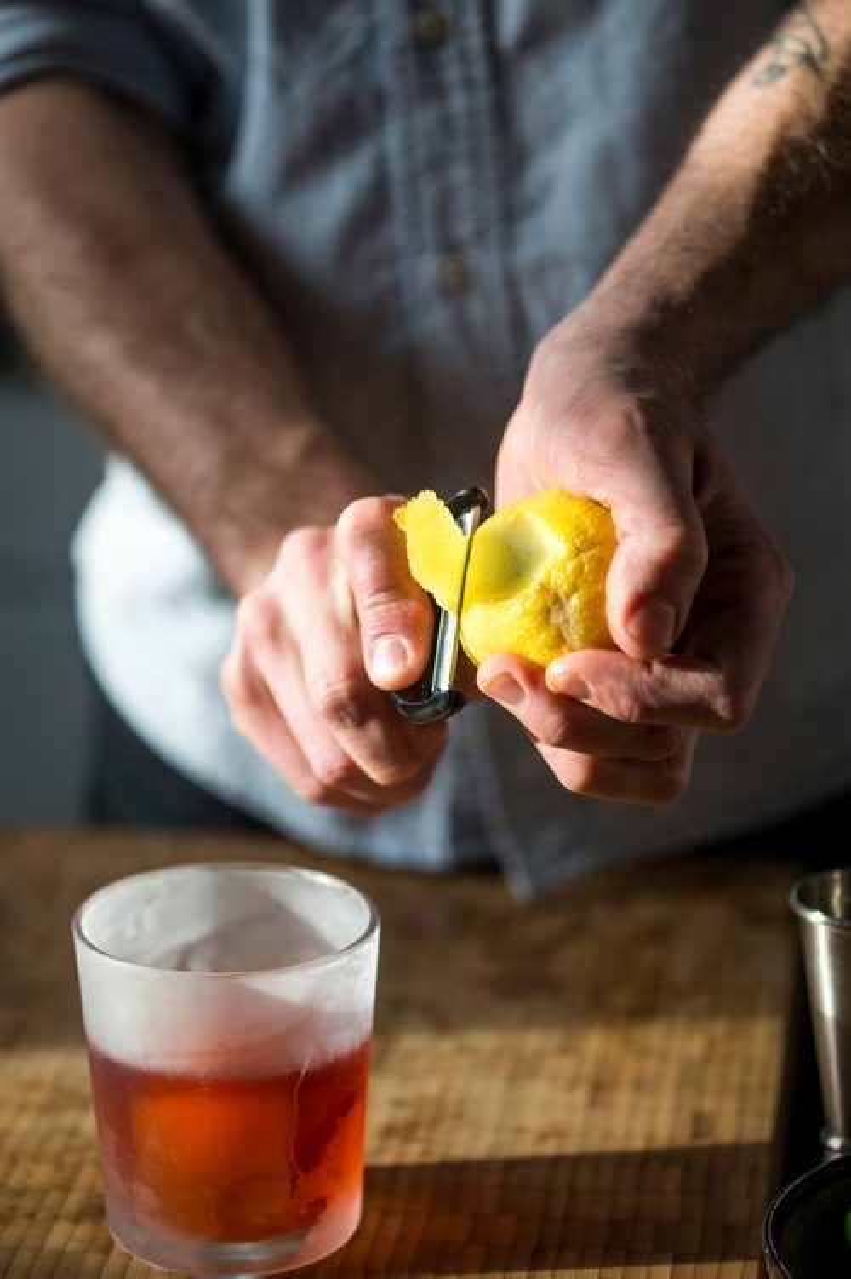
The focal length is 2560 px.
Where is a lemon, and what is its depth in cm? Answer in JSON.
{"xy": [518, 573], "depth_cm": 82.1}
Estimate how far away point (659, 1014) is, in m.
1.10
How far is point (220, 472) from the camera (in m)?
1.11
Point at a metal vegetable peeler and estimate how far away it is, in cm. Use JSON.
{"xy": [445, 632], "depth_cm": 84.2}
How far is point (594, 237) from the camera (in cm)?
115.6
